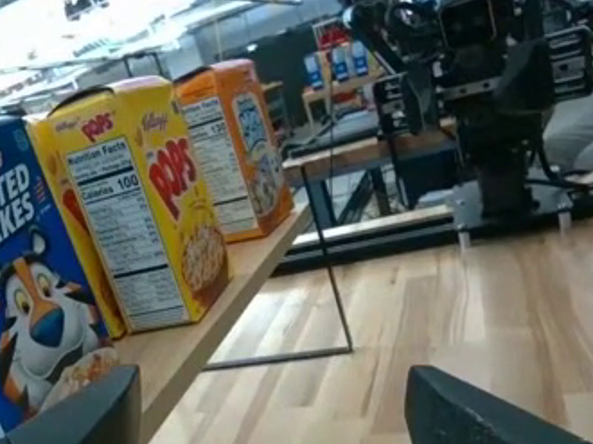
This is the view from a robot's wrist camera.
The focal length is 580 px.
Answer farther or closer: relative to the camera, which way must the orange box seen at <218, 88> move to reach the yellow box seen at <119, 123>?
closer

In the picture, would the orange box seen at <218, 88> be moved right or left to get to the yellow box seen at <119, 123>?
left

